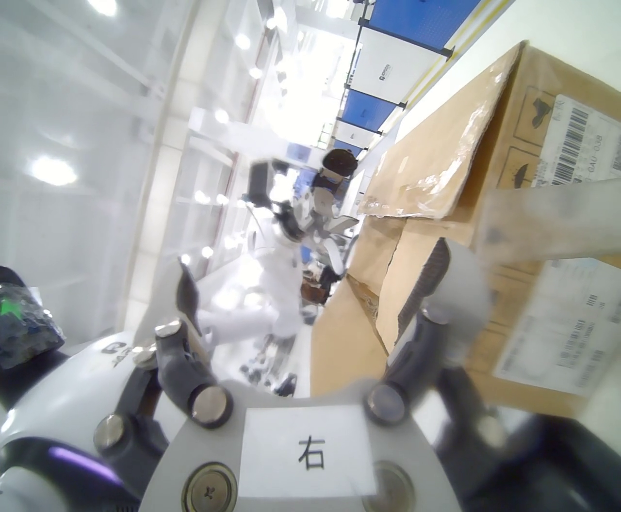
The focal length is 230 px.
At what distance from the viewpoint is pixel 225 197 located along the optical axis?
6905 millimetres

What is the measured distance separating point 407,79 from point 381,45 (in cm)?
71.1

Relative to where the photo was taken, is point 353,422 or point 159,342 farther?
point 159,342

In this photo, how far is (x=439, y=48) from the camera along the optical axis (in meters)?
2.595

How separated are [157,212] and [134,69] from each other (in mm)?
2558

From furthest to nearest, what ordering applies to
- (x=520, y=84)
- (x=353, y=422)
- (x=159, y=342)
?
(x=520, y=84) → (x=159, y=342) → (x=353, y=422)

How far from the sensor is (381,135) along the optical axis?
5.000m

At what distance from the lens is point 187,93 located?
4400mm

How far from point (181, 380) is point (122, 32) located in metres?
5.300

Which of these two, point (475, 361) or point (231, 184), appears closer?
point (475, 361)

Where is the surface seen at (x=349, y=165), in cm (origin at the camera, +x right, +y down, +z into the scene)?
(7.1, -13.3, 37.1)

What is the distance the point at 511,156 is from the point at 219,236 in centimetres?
739.0

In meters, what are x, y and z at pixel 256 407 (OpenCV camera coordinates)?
(-0.013, 0.041, 0.060)

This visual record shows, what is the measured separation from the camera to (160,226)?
4.953 meters

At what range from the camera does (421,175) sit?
0.210m

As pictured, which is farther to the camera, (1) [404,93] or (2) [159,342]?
(1) [404,93]

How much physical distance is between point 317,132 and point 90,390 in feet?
22.386

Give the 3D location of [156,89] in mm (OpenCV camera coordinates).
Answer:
(-2756, -2988, 4197)

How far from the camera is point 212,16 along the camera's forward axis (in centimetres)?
396.7

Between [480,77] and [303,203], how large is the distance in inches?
10.74

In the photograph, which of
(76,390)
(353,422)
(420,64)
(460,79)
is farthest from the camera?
(420,64)

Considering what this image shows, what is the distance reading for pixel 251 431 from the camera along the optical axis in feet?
0.183

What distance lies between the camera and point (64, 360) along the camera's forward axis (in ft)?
1.365
